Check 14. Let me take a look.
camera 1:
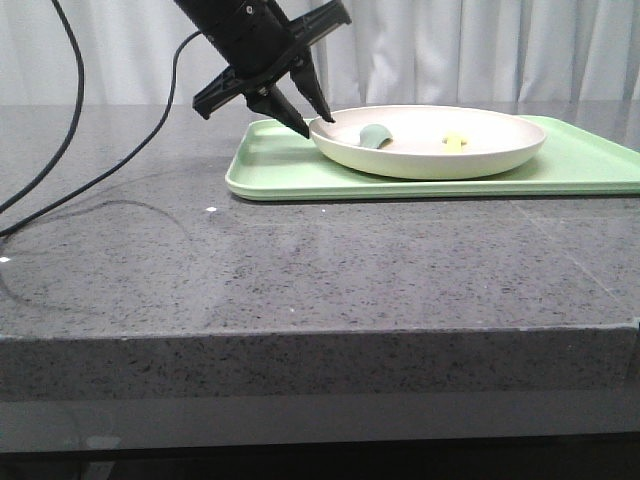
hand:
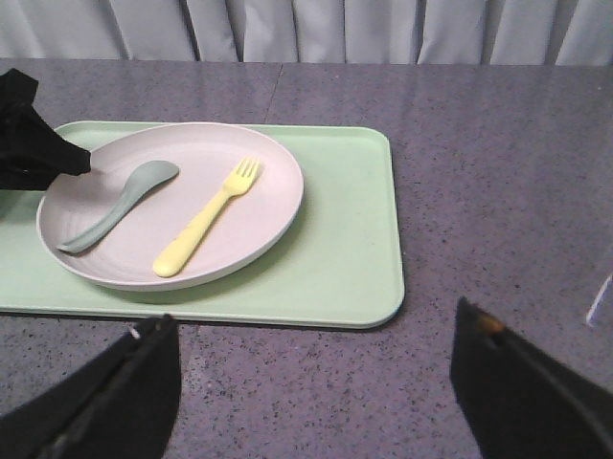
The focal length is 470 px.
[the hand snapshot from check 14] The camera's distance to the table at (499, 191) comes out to 454 millimetres.
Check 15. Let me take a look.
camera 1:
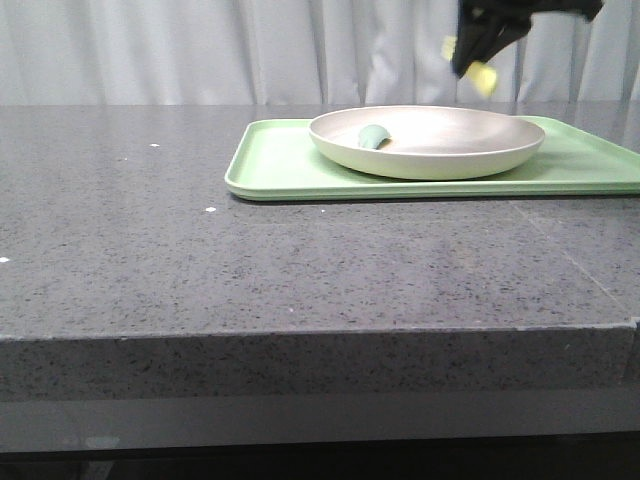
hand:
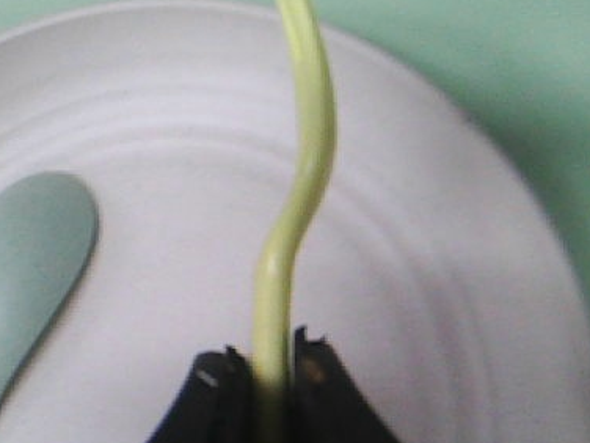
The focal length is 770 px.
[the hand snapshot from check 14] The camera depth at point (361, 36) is 671 millimetres.
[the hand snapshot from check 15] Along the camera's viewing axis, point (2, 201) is 216 millimetres out.
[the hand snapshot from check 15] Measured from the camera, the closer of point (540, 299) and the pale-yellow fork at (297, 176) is the pale-yellow fork at (297, 176).
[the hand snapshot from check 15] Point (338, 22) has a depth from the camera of 232 millimetres.
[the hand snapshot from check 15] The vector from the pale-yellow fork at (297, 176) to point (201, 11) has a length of 102 millimetres.
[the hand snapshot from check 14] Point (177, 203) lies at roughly 440 millimetres from the camera.
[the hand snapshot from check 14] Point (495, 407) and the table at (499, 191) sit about 396 millimetres from each other.
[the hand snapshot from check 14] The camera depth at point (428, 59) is 681 millimetres.
